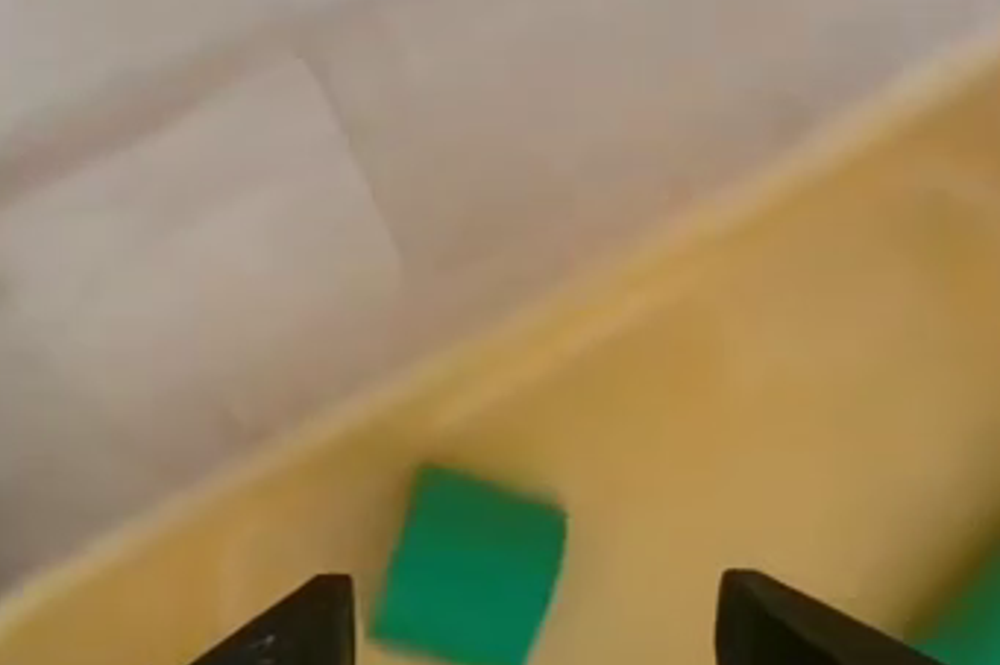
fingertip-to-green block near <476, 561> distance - 6.7 cm.
